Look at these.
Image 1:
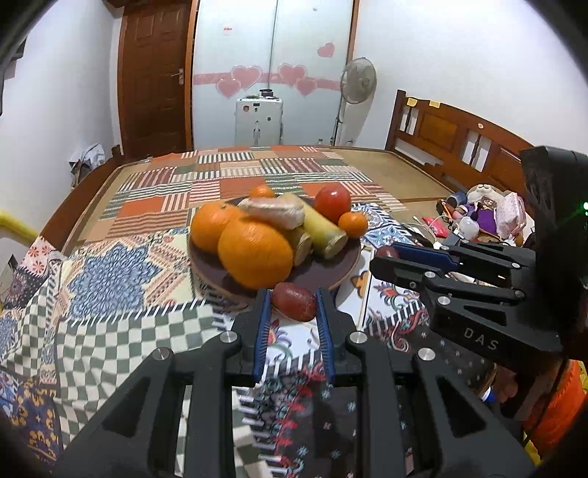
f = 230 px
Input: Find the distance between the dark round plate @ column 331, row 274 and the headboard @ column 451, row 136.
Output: Approximately 139.3cm.
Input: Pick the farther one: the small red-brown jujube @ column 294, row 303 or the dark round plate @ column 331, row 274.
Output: The dark round plate is the more distant one.
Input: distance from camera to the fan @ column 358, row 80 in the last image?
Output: The camera is 142.0cm from the fan @ column 358, row 80 in the last image.
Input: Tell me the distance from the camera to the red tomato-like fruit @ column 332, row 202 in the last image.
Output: I'd say 26.1cm.
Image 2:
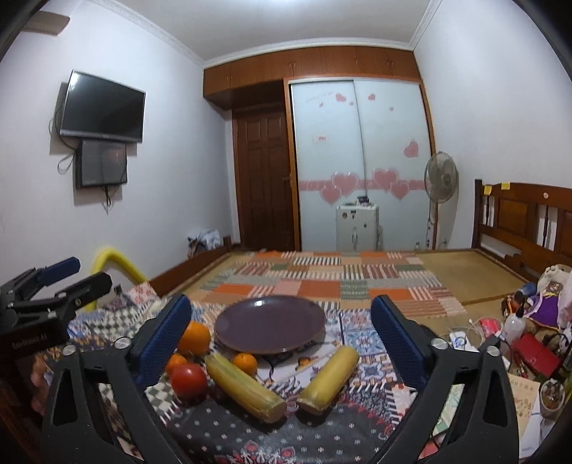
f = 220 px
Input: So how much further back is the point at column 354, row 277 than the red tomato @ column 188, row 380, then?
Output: Roughly 81.6cm farther from the camera.
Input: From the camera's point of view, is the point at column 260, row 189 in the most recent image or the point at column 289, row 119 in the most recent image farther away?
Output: Probably the point at column 260, row 189 in the most recent image.
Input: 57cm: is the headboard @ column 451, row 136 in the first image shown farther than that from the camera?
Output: yes
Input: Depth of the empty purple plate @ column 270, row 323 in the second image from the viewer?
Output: 38.2cm or so.
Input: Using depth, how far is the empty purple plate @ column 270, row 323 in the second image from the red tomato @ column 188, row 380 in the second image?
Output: That's roughly 20.0cm.
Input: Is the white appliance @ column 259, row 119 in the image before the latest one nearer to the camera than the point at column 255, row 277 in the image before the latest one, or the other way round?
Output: The point at column 255, row 277 in the image before the latest one, by the look of it.
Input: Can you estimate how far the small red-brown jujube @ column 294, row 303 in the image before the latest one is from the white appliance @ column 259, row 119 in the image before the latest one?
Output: They're about 173.3cm apart.
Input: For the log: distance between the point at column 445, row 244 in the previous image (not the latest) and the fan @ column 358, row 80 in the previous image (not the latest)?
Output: Just about 152.6cm.
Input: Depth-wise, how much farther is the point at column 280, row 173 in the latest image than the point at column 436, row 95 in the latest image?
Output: Around 141.6cm, I think.
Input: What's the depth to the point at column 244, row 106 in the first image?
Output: Looks like 147.0cm.
